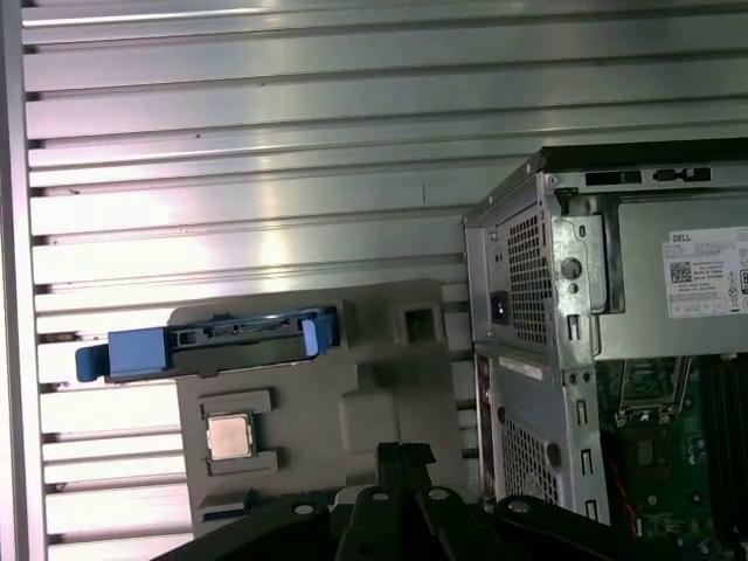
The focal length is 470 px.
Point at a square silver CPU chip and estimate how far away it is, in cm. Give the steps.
Pixel: (229, 431)
Opposite edges: (207, 438), (251, 435)
Apparent size = √((251 − 207)² + (438 − 435)²) = 44 px
Actual size ≈ 3.4 cm
Distance = focal length × actual size ÷ apparent size = 470 × 3.4 ÷ 44 = 36.3 cm
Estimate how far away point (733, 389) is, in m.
0.36
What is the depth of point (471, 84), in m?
0.39
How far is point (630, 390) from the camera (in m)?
0.36
